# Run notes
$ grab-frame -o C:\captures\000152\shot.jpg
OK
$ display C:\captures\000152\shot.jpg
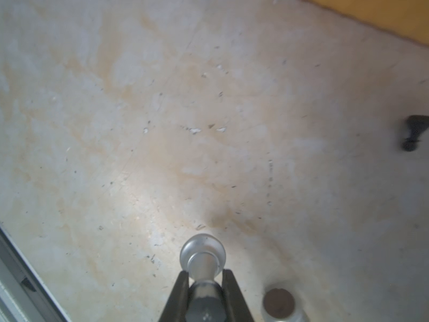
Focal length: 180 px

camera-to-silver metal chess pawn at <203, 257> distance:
10.2 cm
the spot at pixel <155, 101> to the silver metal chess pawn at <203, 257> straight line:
11.8 cm
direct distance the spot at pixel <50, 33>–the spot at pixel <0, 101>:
7.2 cm
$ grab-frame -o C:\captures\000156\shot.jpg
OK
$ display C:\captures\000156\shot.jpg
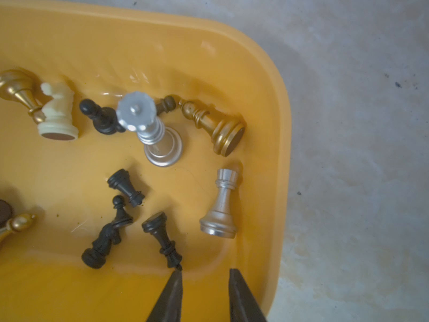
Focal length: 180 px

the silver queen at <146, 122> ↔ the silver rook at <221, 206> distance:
7.8 cm
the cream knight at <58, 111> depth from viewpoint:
13.5 cm
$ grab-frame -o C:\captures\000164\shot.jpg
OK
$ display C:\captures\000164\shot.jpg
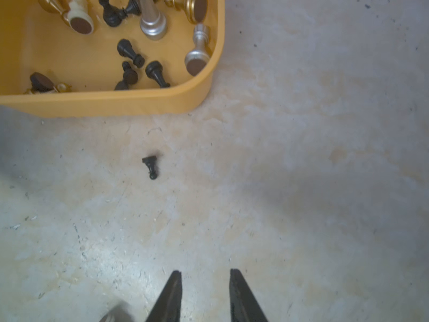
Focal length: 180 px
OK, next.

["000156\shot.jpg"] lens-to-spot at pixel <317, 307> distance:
15.0 cm
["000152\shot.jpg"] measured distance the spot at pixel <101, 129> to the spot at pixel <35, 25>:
10.3 cm
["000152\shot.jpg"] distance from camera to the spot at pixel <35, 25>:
15.4 cm
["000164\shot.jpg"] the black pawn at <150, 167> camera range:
19.1 cm
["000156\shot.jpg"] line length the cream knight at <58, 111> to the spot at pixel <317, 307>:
25.5 cm
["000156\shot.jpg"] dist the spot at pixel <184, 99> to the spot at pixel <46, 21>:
8.9 cm
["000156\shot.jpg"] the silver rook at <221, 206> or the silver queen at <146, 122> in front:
the silver queen
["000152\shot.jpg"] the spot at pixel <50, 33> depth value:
15.3 cm
